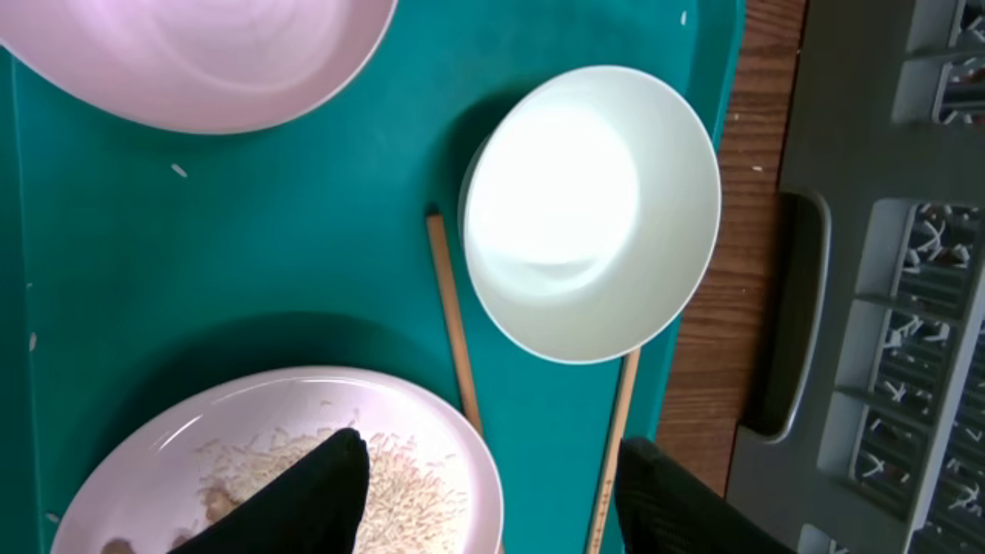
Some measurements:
(1) Which way is the chopstick @ (631,379) from the gripper, left or right?
Solution: right
(2) how far is the chopstick @ (631,379) in front of gripper along the direction its pointing
Solution: 156mm
